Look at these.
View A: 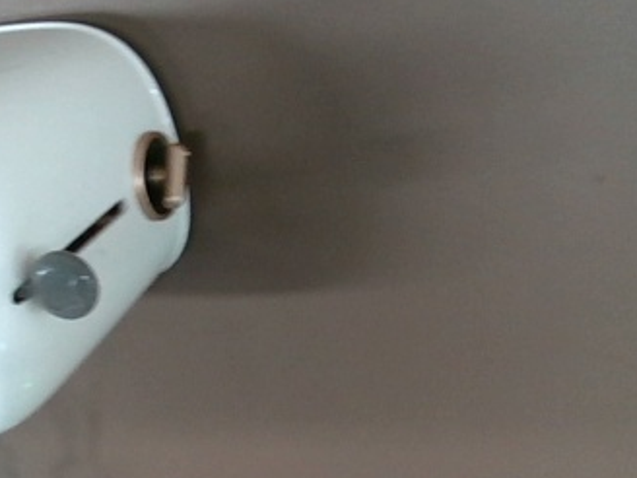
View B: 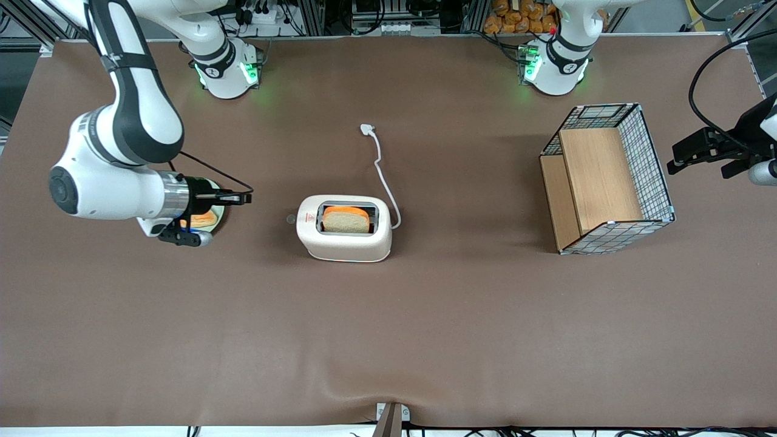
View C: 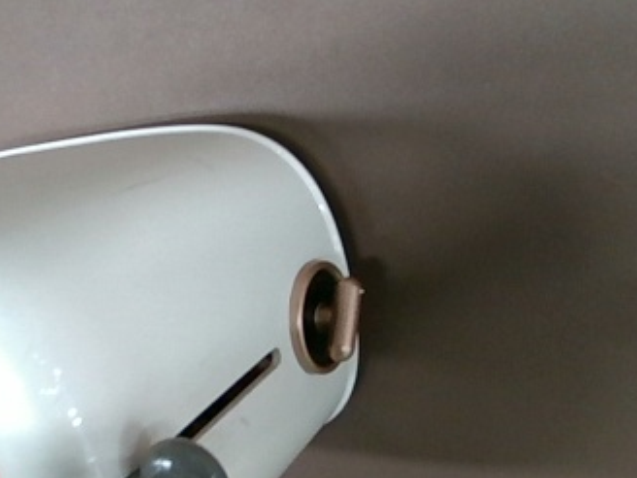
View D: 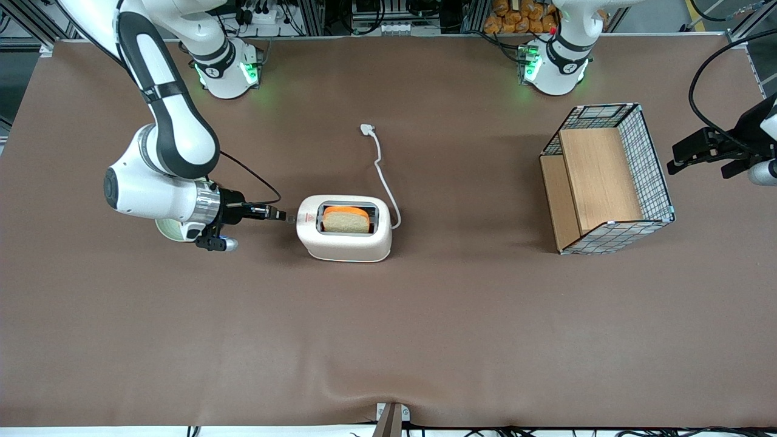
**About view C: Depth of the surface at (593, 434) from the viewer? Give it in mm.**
about 279mm

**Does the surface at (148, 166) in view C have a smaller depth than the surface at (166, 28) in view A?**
yes

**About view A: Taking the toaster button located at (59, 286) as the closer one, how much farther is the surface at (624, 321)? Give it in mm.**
about 116mm

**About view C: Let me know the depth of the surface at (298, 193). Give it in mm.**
about 268mm

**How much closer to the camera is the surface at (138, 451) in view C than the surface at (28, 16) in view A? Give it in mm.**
170mm

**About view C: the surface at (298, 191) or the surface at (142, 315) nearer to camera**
the surface at (142, 315)

